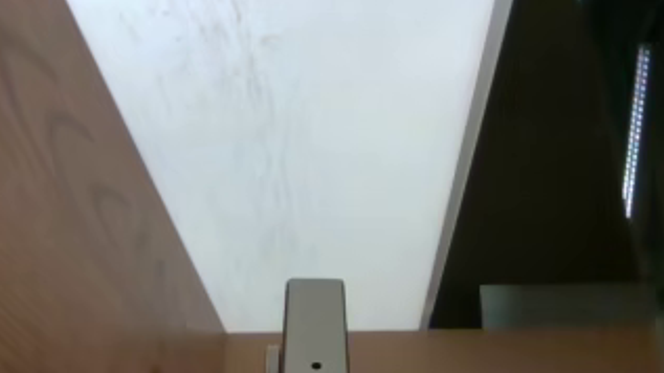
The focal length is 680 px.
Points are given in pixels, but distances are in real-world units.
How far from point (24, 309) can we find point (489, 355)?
0.895m

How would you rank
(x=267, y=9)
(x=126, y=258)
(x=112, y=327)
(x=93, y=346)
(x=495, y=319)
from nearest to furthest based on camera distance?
(x=267, y=9) < (x=93, y=346) < (x=112, y=327) < (x=126, y=258) < (x=495, y=319)

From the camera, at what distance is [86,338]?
60.5 cm

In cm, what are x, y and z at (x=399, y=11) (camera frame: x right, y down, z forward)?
(5.6, -14.7, 58.4)

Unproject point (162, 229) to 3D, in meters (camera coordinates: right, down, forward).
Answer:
(-0.217, 0.055, 0.868)

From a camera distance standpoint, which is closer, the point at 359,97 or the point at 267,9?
the point at 267,9

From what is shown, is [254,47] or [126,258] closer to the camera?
[254,47]

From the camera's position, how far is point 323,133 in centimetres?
73.8

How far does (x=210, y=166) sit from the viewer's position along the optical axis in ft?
2.617

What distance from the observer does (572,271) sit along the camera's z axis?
1.491 m

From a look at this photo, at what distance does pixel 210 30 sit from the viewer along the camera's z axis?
23.84 inches

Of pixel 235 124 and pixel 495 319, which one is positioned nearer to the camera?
pixel 235 124

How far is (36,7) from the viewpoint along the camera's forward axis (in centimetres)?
51.6

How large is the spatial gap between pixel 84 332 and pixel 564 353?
87.3cm

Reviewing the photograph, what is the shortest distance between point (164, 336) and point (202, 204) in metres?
0.176

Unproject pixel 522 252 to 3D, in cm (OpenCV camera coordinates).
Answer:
(39.2, 13.7, 140.0)

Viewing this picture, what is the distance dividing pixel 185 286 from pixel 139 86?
1.291ft

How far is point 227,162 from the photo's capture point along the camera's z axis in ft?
2.587

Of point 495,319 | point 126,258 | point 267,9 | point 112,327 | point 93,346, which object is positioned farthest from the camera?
point 495,319

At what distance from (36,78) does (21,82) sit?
24 millimetres

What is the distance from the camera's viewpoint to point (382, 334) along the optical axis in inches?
48.73

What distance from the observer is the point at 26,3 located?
50.0 cm

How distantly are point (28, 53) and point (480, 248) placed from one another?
0.963 meters
